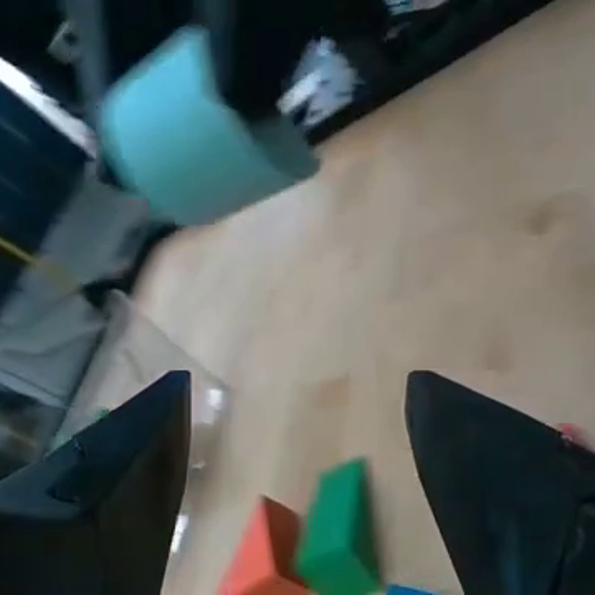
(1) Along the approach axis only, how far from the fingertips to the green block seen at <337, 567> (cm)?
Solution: 8.3 cm
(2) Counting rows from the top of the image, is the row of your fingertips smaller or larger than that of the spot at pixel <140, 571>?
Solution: smaller
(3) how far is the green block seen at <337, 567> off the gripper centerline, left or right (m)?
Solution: 0.024 m right
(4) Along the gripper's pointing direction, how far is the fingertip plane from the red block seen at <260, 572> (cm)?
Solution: 9.3 cm
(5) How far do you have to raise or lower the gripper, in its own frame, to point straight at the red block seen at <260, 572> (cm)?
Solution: 14.6 cm down
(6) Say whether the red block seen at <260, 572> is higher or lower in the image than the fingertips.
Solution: lower
